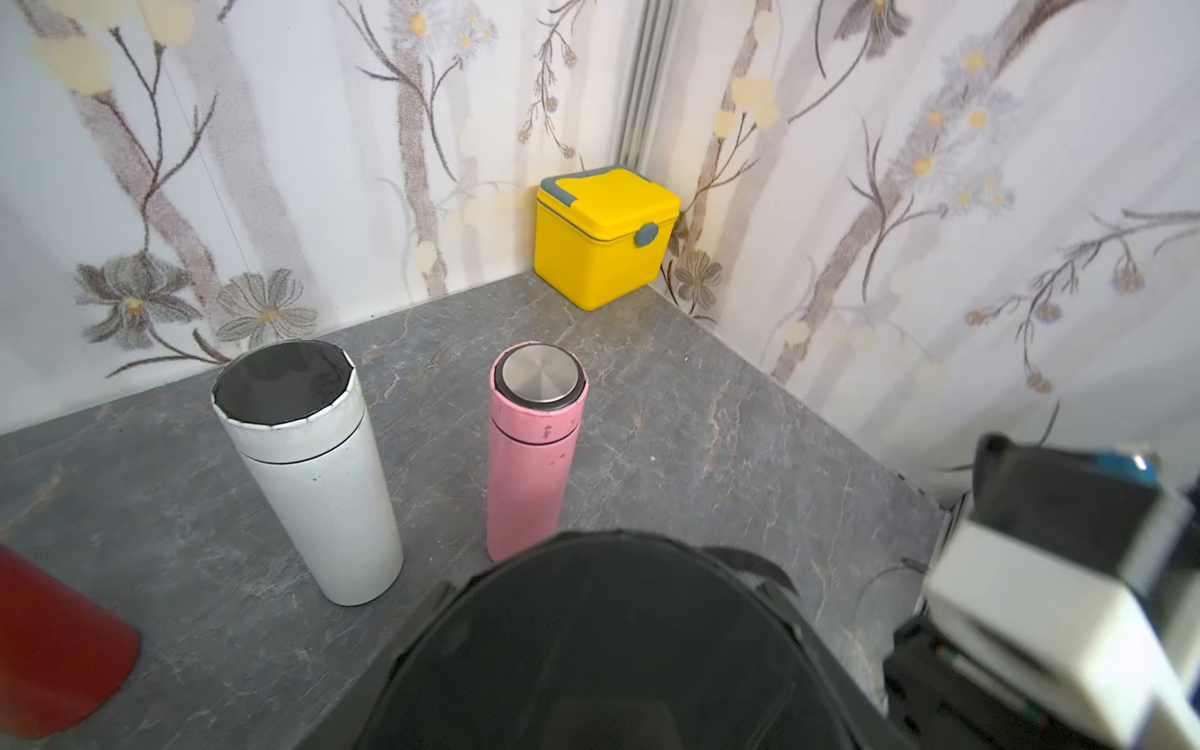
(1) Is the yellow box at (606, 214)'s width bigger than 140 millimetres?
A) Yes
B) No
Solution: A
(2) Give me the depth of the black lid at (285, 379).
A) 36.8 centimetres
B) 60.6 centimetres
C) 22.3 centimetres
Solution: C
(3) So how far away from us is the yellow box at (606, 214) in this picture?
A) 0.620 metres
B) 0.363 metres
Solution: A
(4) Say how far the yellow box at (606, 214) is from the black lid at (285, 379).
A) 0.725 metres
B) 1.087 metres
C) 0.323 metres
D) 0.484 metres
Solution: D
